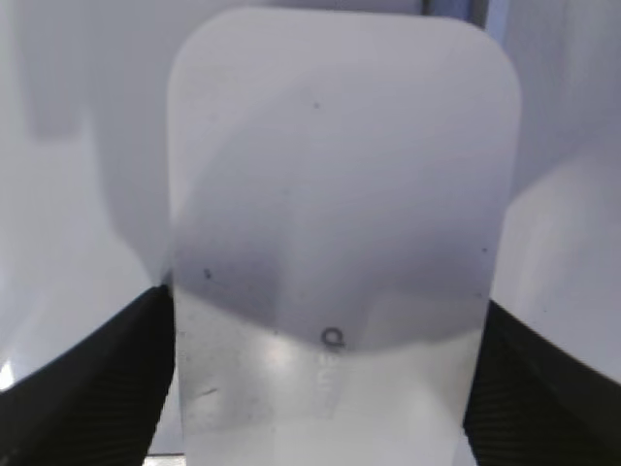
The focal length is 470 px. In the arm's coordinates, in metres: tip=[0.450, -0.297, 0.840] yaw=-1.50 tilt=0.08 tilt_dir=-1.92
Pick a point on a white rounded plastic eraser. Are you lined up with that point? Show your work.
White rounded plastic eraser: pixel (341, 194)
Where the gripper would land: (308, 315)
Error right in the image ≈ 0.005 m
Error up in the image ≈ 0.041 m
Image right, in the arm's axes = (cos(yaw), sin(yaw)) = (cos(-1.50), sin(-1.50)) = (0.071, -0.997)
Image up, in the arm's axes = (-sin(yaw), cos(yaw)) = (0.997, 0.071)
Move = error right * image right + error up * image up = 0.005 * (0.071, -0.997) + 0.041 * (0.997, 0.071) = (0.041, -0.002) m
Target = tip + move = (0.450, -0.297) + (0.041, -0.002) = (0.491, -0.299) m
Distance to move = sqrt(0.041^2 + (-0.002)^2) = 0.041 m
Lined up (within 0.02 m)? 0.041 >= 0.02, so no
